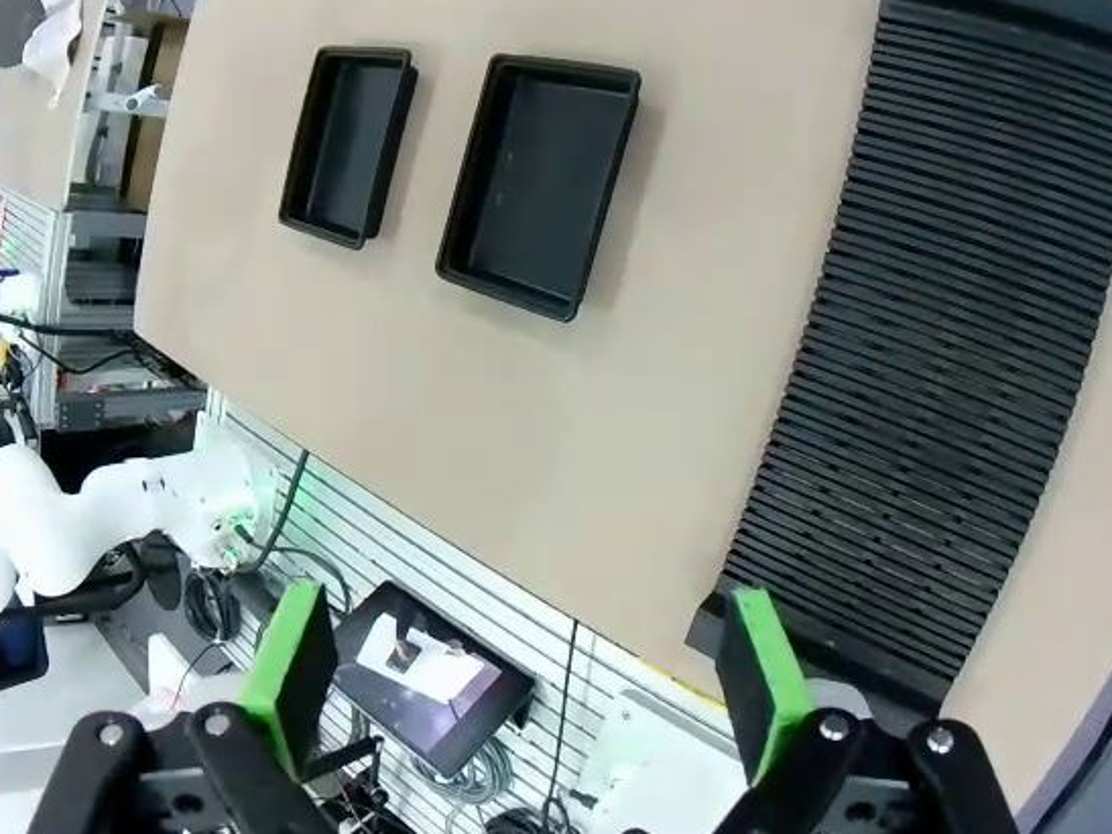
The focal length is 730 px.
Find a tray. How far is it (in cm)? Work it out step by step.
Location: (549, 133)
Endpoints: (503, 300), (570, 61)
Size in the image = sqrt((570 - 503)^2 + (300 - 61)^2) = 248 px
Real size ≈ 19.1 cm
Depth = focal length * real size / size in the image = 730 * 19.1 / 248 = 56.2 cm
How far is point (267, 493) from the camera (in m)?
1.029
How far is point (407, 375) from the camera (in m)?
0.662
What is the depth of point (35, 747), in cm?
217.0
